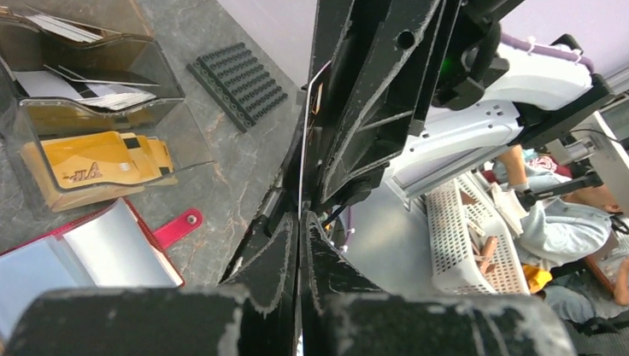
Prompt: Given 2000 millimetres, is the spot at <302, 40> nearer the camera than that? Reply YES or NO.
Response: YES

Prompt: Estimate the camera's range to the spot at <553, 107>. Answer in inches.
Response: 17.9 inches.

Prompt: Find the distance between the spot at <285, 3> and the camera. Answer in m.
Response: Looks like 0.681 metres.

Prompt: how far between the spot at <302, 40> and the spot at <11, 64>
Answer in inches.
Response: Around 19.3 inches, point to point.

